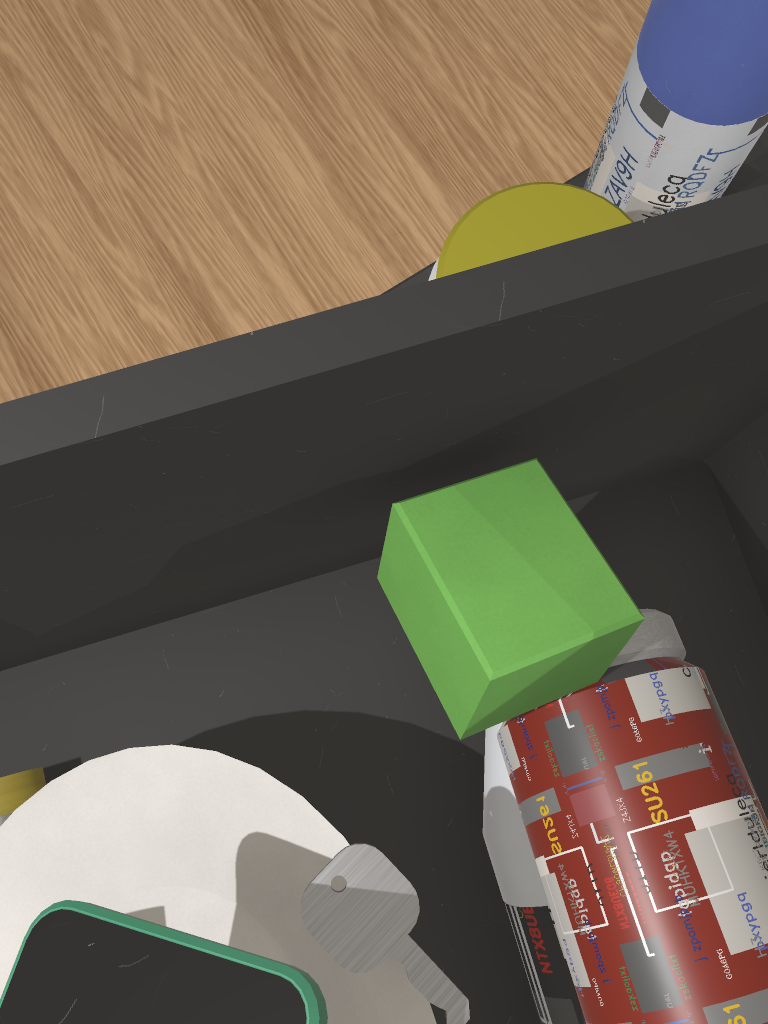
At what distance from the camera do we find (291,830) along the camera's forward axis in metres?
0.251

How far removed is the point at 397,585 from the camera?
23.9cm

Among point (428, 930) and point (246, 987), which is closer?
point (246, 987)

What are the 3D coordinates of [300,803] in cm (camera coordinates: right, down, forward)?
(-2.4, 8.2, 24.9)

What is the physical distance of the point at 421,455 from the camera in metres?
0.228

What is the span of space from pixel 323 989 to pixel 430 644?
0.337ft

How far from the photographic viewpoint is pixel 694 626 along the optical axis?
359mm

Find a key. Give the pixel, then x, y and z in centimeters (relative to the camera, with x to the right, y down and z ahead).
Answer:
[375,924], at (-0.2, 10.3, 22.0)

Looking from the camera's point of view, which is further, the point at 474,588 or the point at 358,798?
the point at 358,798

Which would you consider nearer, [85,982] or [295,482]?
[85,982]

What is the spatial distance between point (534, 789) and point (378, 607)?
129 millimetres

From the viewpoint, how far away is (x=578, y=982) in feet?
0.773

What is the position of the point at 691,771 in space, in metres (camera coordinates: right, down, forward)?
(0.081, 0.068, 0.232)

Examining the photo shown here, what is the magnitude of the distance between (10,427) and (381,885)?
0.144 m

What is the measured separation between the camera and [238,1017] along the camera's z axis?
0.561ft

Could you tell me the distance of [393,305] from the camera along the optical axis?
15.6cm

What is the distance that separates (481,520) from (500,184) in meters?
1.207

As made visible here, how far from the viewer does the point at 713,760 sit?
9.28 inches
